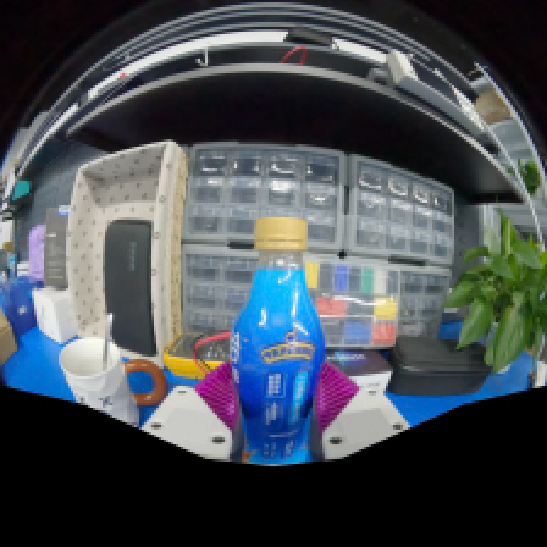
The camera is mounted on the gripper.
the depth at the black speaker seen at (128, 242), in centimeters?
25.5 cm.
